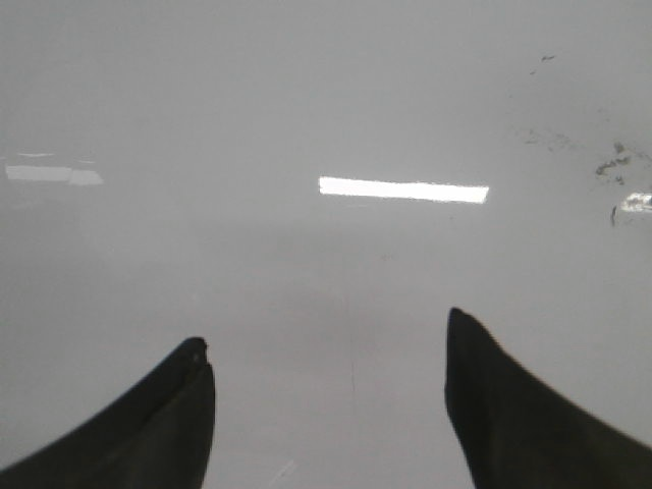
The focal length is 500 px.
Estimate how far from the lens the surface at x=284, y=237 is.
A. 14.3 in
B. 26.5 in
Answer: A.
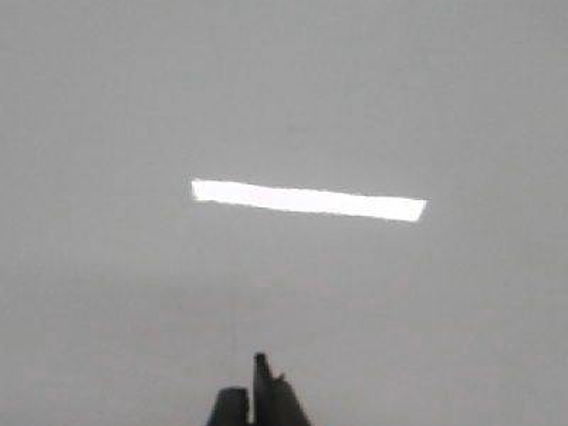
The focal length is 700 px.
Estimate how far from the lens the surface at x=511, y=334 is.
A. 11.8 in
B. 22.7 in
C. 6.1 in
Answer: A.
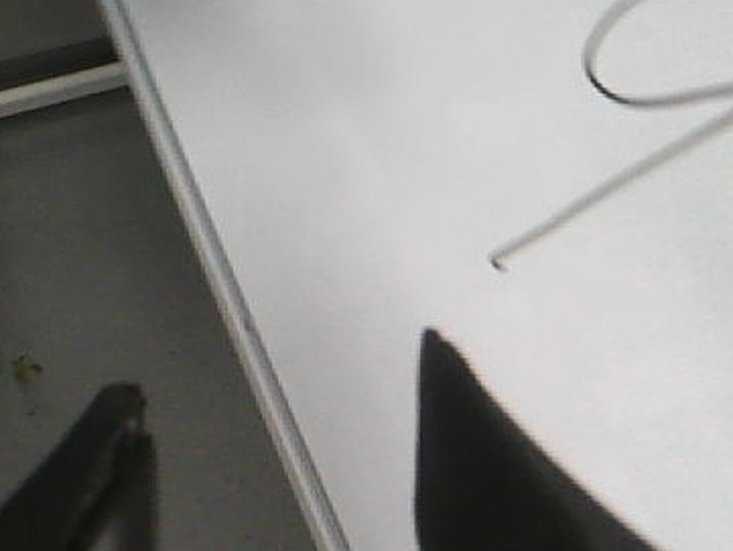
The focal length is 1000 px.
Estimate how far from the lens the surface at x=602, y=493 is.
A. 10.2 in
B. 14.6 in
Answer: B.
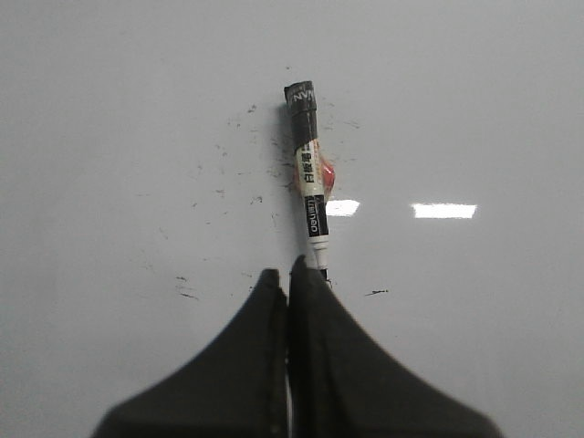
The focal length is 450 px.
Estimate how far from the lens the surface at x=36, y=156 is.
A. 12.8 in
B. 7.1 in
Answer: A.
